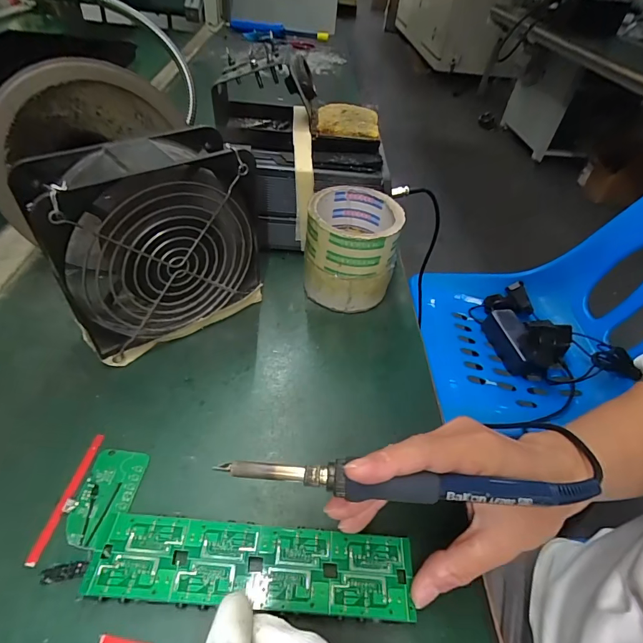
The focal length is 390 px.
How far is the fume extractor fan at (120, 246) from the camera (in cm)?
31.0
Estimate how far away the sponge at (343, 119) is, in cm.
39.6
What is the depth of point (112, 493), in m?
0.24
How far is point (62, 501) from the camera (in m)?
0.24
